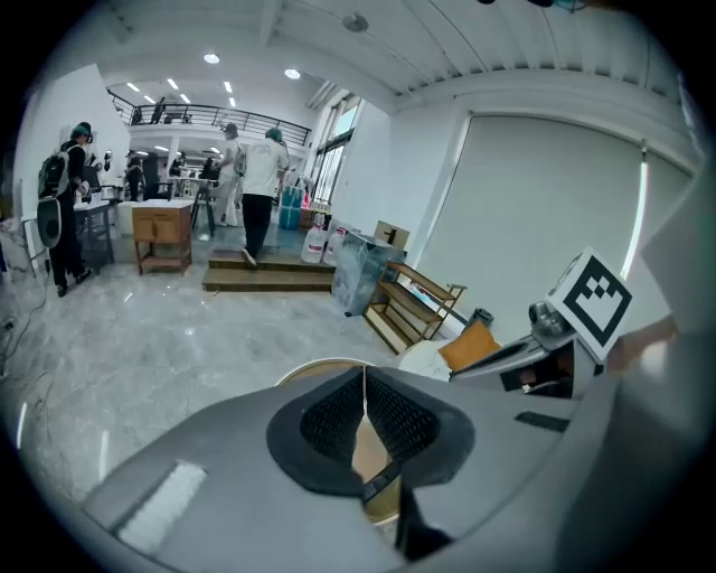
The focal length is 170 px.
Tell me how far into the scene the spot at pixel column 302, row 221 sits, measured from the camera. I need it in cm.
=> 356.3 centimeters.
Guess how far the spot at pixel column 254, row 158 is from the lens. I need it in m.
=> 1.329 meters.
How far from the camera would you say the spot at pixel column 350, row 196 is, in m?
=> 2.790 meters.
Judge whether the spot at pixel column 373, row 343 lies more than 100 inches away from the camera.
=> No.
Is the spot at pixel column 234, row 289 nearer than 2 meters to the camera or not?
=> Yes.
